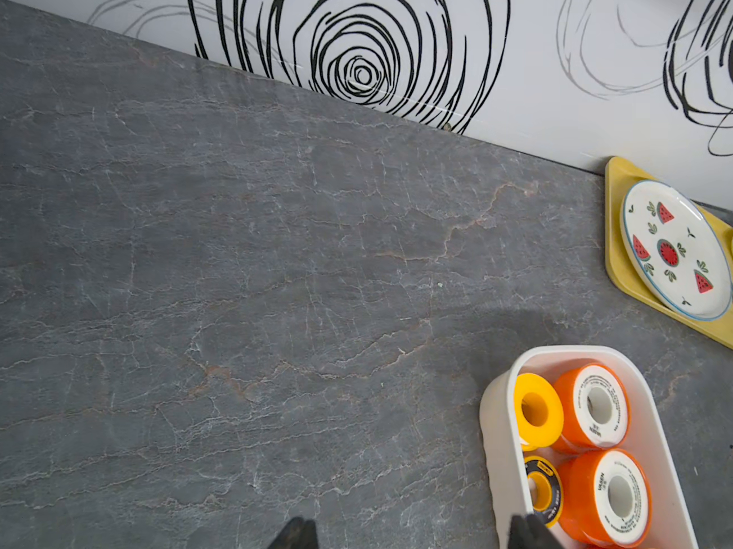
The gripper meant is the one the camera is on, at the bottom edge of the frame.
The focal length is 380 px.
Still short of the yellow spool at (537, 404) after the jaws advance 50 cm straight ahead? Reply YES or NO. NO
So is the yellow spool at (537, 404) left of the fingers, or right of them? Right
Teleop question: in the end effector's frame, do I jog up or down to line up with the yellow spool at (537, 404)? Down
